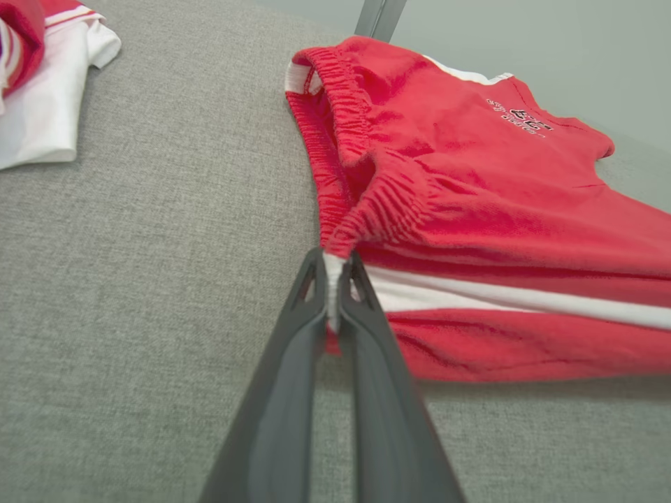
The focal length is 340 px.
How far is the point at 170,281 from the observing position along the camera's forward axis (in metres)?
0.128

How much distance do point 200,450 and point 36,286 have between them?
8.0cm

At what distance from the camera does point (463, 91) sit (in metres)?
0.274

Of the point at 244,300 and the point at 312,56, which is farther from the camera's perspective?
the point at 312,56

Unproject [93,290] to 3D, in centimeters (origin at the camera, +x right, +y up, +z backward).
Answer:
(-8.7, -1.4, -11.7)

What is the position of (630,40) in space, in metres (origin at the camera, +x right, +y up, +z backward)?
(0.603, 0.430, -0.672)

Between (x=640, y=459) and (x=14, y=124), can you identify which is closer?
(x=14, y=124)

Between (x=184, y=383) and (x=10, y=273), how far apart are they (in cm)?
7.2

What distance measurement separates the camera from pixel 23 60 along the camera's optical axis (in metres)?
0.134

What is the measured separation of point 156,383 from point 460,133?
229 millimetres

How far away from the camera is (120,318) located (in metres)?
0.116

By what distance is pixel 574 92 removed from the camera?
0.753 m

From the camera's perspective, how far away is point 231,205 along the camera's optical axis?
0.154 m

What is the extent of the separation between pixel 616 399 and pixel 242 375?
0.584 feet

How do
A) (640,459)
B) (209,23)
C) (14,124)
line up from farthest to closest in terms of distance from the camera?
(209,23) → (640,459) → (14,124)

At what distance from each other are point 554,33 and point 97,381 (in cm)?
89.1

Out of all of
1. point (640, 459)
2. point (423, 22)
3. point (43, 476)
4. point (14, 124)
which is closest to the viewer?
point (43, 476)

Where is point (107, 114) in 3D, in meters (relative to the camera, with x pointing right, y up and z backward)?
(-0.116, 0.069, -0.163)

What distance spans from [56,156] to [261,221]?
8.8 centimetres

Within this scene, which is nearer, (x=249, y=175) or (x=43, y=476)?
(x=43, y=476)

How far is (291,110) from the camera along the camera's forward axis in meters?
0.212

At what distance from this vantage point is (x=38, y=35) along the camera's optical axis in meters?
0.137

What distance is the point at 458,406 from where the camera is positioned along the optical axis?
141 mm
